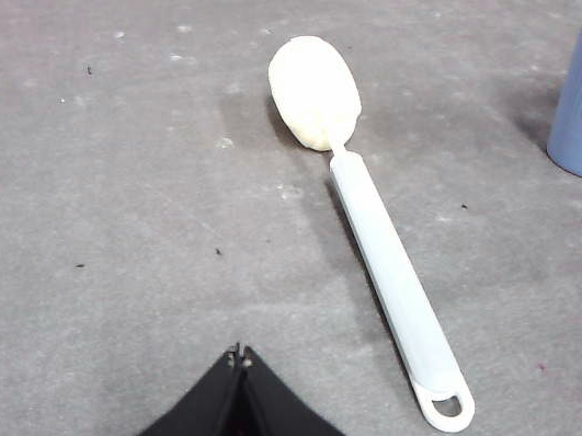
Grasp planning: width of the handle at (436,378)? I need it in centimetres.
1.8 cm
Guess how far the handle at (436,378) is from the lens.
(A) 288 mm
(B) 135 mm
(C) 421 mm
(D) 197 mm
D
